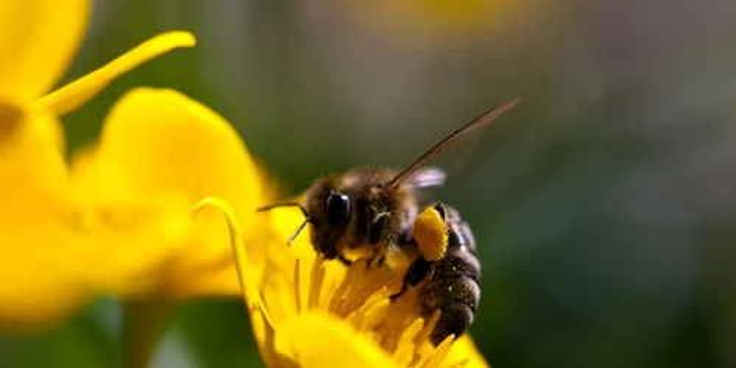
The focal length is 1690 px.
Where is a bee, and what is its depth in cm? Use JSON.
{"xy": [379, 199], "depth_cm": 7.9}
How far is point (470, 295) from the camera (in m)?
0.078
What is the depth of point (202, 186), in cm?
8.5
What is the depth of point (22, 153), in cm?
6.9
